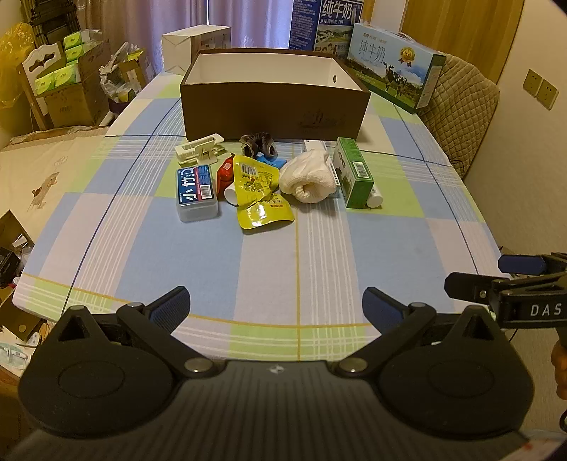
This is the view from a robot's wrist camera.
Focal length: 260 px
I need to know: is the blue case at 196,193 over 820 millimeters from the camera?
No

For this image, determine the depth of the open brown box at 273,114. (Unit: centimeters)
Maybe 44.8 centimeters.

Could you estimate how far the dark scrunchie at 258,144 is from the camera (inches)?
17.9 inches.

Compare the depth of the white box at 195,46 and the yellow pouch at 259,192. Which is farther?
The white box is further.

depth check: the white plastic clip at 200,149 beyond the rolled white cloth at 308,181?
Yes

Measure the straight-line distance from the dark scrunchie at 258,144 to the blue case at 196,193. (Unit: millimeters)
They're about 169 millimeters apart.

